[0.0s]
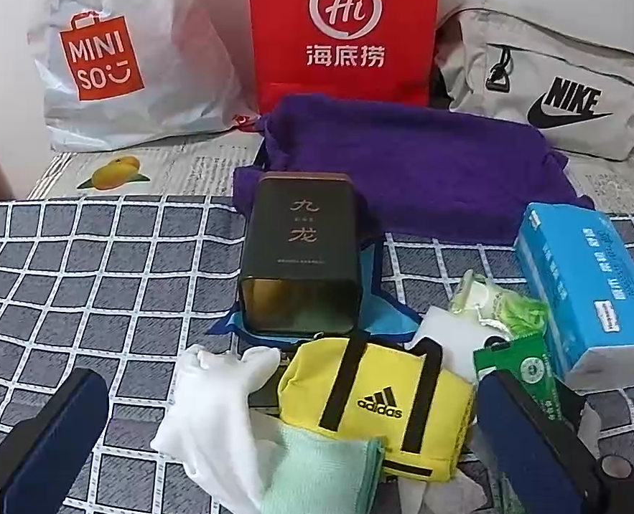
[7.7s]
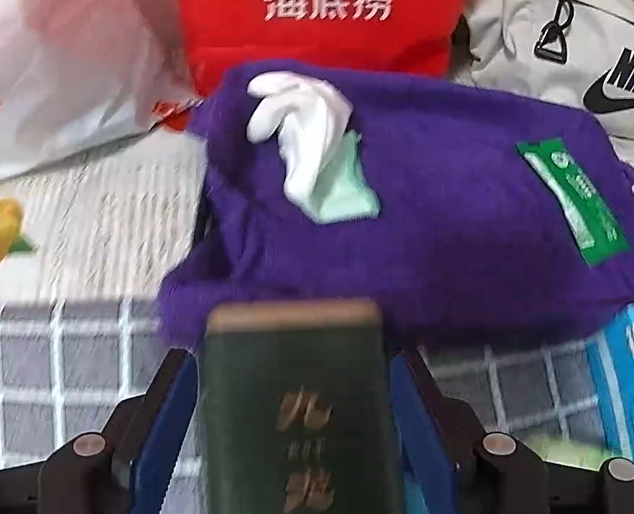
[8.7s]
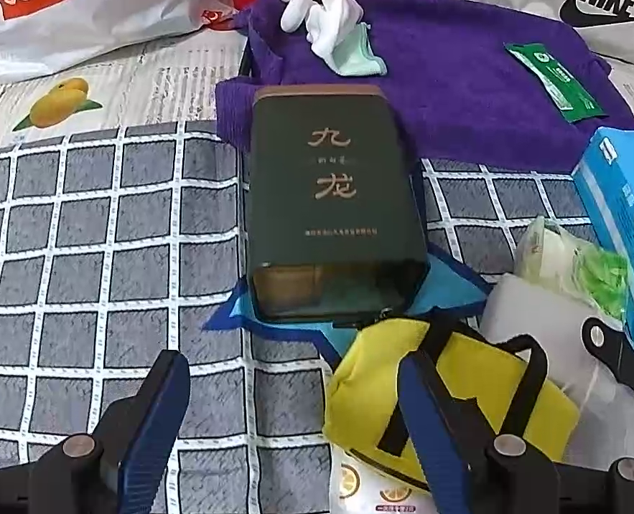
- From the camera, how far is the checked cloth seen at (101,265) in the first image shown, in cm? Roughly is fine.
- 35 cm
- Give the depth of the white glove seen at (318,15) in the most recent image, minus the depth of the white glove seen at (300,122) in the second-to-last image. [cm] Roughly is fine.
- 6 cm
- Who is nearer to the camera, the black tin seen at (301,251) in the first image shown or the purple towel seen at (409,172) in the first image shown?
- the black tin
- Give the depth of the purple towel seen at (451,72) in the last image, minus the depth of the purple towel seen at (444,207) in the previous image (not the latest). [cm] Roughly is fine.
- 5 cm
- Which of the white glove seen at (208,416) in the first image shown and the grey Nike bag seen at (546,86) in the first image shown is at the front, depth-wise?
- the white glove
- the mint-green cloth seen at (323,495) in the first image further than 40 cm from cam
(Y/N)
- N
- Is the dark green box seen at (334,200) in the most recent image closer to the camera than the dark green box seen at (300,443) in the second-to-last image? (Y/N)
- N
